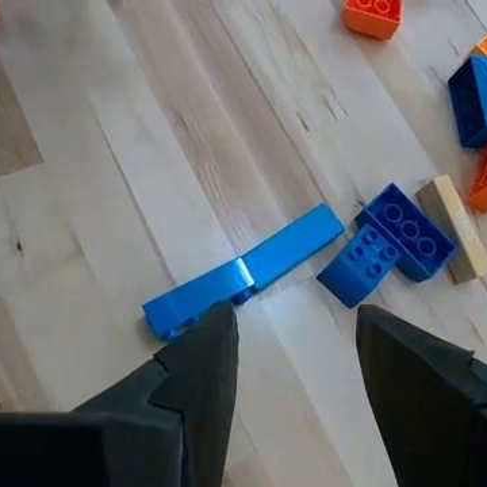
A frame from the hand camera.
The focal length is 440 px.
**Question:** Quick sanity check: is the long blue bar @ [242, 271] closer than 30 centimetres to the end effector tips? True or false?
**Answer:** true

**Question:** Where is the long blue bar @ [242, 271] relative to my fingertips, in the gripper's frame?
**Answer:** left: 2.1 centimetres, then down: 5.7 centimetres, then forward: 15.7 centimetres

